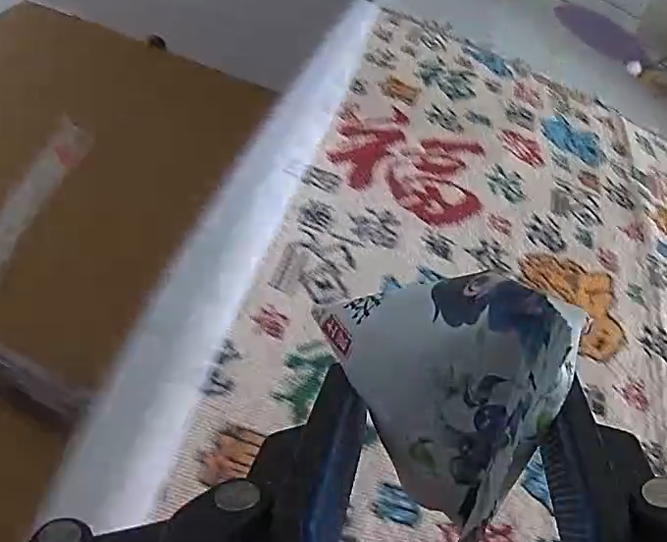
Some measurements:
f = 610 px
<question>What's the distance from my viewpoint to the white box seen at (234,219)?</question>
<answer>roughly 21.8 centimeters</answer>
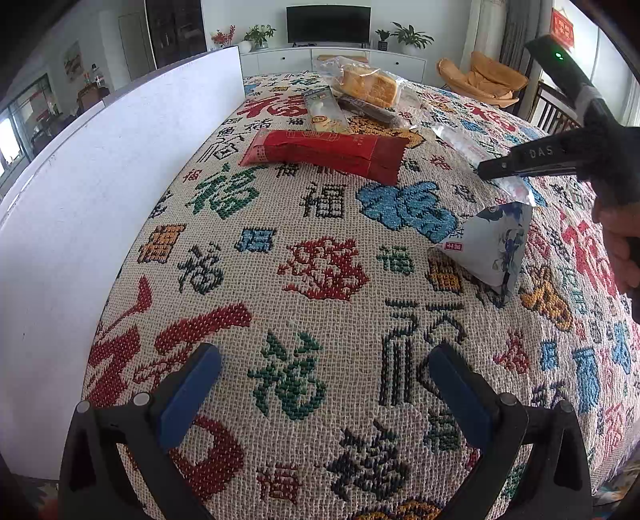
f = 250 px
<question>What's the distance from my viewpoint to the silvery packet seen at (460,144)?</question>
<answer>roughly 22.3 centimeters</answer>
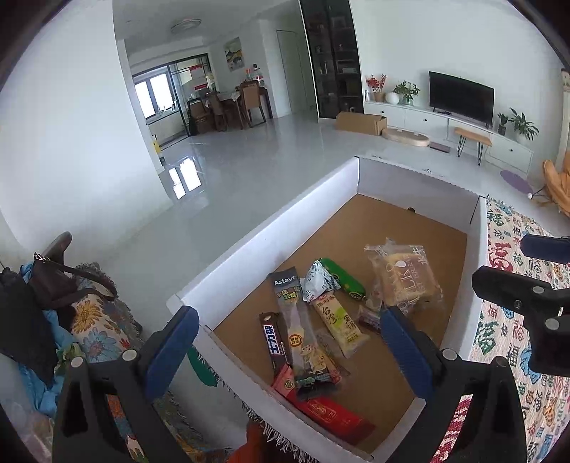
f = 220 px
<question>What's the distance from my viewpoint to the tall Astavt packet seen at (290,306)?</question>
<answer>roughly 29.9 centimeters</answer>
